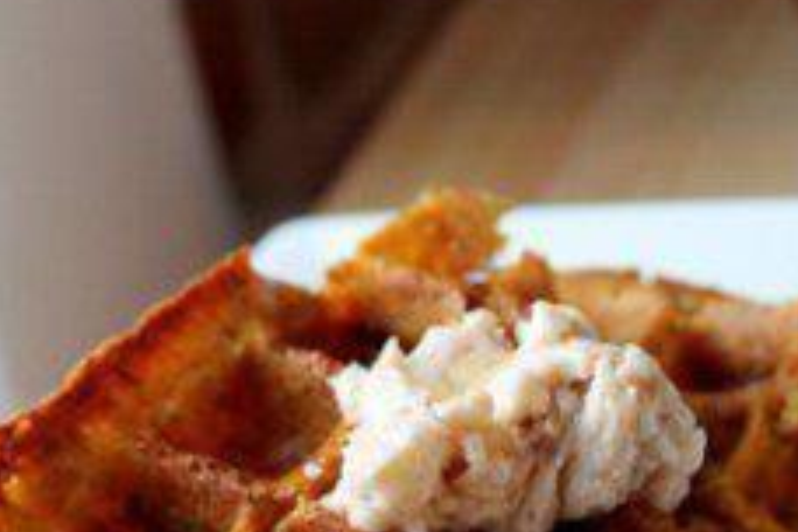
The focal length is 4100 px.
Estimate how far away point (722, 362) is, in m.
0.592
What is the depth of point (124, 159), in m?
0.738
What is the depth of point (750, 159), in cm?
75.4
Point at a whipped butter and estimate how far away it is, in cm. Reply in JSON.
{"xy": [509, 432], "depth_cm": 52.1}
